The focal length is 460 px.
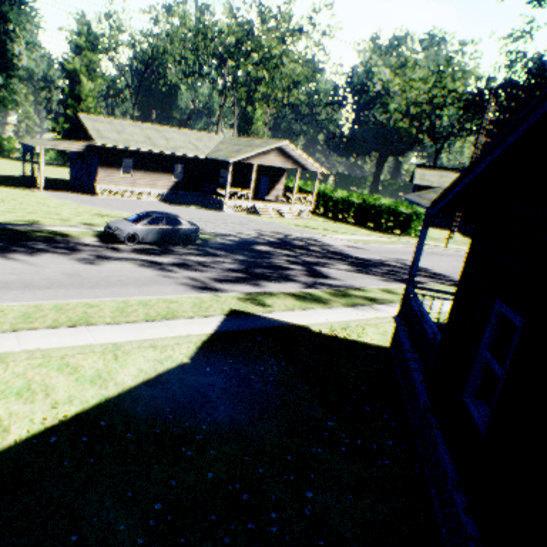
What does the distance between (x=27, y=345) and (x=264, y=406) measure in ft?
18.7

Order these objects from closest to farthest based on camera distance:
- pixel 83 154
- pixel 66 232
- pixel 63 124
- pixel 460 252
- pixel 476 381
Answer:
1. pixel 476 381
2. pixel 66 232
3. pixel 460 252
4. pixel 83 154
5. pixel 63 124

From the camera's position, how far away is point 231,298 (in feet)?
53.5

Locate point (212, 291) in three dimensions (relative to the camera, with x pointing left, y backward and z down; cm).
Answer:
(231, -1716, 69)

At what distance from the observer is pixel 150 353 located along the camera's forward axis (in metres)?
11.0

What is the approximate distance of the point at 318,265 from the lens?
81.3 ft

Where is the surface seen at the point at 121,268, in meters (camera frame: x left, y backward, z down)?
(6.19, -17.98, -0.20)

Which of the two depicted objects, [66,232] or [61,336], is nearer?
[61,336]

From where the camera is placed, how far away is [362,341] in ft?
47.7

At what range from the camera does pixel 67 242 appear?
2075 cm

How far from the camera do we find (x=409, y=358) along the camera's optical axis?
1102 cm

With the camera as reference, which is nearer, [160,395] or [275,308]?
[160,395]

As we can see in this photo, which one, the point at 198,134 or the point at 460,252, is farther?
the point at 198,134

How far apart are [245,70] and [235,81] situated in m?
3.16

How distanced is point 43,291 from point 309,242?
20.3 m

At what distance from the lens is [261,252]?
25.6m

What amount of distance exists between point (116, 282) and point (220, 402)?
27.6ft

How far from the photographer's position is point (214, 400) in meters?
9.38

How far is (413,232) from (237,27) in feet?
135

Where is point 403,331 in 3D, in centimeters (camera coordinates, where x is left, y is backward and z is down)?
(-345, -1291, 159)

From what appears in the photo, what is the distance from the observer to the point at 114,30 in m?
75.5

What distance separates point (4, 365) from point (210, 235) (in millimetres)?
19330

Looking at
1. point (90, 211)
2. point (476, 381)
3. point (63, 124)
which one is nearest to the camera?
point (476, 381)
